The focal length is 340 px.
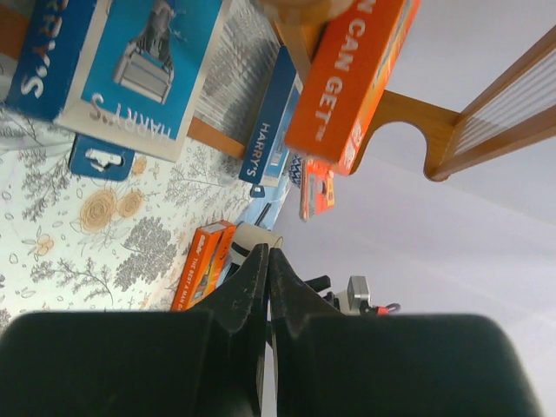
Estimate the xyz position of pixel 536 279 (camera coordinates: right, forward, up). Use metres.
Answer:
(0.698, 0.885, -0.178)

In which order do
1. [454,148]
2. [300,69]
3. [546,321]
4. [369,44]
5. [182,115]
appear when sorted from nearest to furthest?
1. [369,44]
2. [300,69]
3. [182,115]
4. [454,148]
5. [546,321]

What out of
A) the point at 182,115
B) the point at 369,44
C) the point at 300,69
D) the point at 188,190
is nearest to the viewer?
the point at 369,44

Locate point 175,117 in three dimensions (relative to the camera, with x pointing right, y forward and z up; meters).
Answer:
(-0.067, 0.237, 0.065)

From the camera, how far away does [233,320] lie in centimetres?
7.1

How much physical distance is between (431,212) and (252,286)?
3.249 ft

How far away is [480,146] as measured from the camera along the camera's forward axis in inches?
13.11

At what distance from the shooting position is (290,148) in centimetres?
13.6

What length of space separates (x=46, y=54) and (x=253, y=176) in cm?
33.5

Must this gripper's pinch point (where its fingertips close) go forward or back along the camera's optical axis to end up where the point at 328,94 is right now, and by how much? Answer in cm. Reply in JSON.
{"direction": "back", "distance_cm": 2.0}

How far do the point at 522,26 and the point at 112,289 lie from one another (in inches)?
40.72

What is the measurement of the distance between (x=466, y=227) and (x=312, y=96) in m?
0.973

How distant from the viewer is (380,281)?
0.971 metres

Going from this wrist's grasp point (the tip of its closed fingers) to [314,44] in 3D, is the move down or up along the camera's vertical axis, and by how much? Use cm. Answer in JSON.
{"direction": "up", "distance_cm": 8.1}

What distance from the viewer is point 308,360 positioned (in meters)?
0.031

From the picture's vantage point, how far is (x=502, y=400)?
2.8 centimetres

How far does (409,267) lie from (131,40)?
94.4cm

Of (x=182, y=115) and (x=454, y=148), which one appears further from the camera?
(x=454, y=148)

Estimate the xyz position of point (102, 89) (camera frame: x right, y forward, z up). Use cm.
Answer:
(-8.5, 17.0, 6.2)

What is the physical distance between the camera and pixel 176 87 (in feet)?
0.746

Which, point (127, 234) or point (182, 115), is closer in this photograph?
point (182, 115)

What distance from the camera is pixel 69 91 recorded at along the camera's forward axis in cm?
15.0

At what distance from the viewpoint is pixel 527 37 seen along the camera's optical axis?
0.808 metres

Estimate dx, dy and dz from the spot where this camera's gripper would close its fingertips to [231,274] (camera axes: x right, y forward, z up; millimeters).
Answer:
(-85, 593, -118)

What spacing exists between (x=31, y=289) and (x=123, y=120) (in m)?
0.162

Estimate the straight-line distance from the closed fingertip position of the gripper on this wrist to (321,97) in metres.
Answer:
0.068

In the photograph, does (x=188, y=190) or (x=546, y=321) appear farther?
(x=546, y=321)
